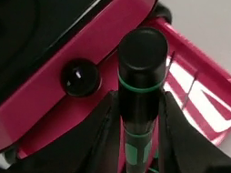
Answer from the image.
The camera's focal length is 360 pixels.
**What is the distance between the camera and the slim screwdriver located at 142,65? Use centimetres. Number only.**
11.3

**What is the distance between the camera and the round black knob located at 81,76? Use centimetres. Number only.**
26.0

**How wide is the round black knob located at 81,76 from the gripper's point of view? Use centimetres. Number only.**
2.8

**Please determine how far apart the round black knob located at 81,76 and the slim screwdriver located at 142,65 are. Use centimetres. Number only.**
15.5

